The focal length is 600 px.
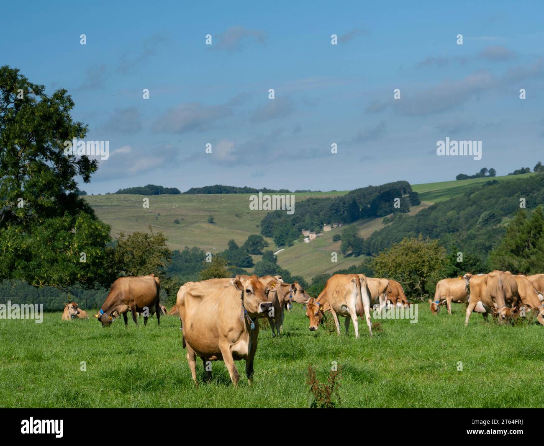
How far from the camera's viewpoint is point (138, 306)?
84.0ft

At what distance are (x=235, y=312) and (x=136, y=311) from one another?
16.2 metres

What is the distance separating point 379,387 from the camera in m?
11.4

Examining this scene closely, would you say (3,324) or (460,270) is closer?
(3,324)

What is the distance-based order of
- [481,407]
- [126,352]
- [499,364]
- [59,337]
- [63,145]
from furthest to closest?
[63,145], [59,337], [126,352], [499,364], [481,407]

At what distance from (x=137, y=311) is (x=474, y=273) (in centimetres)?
5796

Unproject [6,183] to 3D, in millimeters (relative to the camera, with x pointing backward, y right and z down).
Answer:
(-45938, -20490, -3068)

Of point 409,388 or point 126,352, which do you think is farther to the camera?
point 126,352

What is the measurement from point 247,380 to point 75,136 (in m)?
42.3

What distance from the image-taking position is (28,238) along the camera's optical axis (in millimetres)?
45031

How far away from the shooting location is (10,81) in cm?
4916

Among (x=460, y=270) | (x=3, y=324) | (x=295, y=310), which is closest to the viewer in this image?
(x=3, y=324)

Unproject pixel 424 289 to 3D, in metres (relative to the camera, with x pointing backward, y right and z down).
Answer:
(-62.81, 16.05, 6.98)

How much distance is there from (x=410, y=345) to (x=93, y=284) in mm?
37846

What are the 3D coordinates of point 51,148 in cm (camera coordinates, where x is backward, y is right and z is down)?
(-4841, -1795, -606)

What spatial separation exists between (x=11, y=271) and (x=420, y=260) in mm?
37426

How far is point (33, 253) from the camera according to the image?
145 ft

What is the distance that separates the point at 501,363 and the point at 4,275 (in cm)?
4034

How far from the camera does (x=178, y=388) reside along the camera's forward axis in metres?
10.6

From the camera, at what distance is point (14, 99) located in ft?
163

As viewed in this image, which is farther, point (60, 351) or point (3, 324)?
point (3, 324)

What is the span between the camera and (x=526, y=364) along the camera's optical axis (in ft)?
46.2

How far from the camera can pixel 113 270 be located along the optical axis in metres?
55.7
